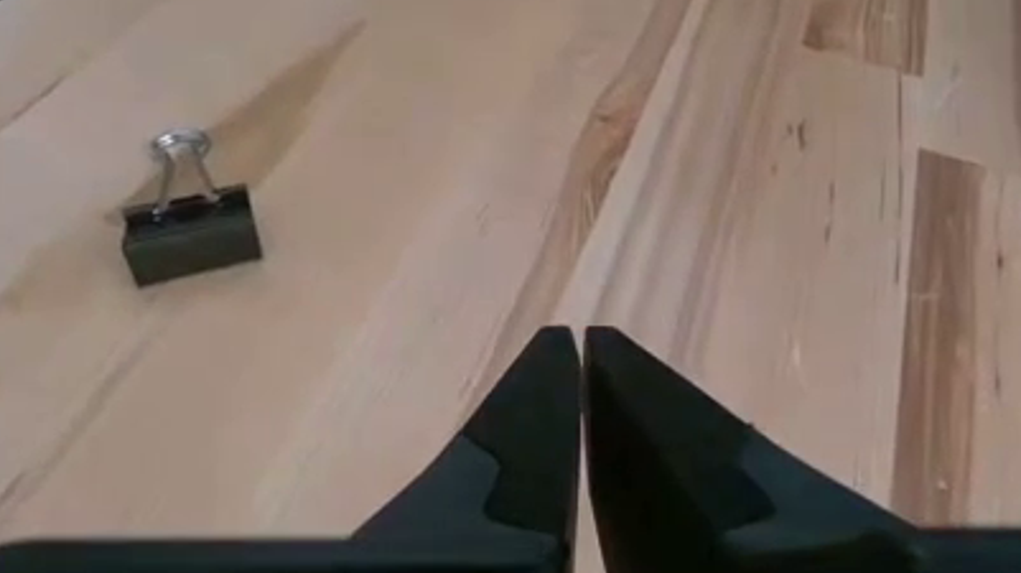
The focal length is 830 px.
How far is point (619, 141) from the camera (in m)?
0.26
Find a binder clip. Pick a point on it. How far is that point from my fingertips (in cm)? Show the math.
Where the fingertips would meet: at (589, 356), depth ≈ 10.9 cm
Binder clip: at (192, 235), depth ≈ 20.8 cm
Ahead = object depth - fingertip depth = 20.8 - 10.9 = 9.9 cm
Right of the fingertips ≈ -9.0 cm
Down from the fingertips ≈ -1.3 cm
Straight-line distance = sqrt(ahead^2 + right^2 + down^2) = sqrt(9.9^2 + (-9.0)^2 + (-1.3)^2) = 13.4 cm
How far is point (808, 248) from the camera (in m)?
0.23
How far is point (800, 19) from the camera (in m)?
0.31
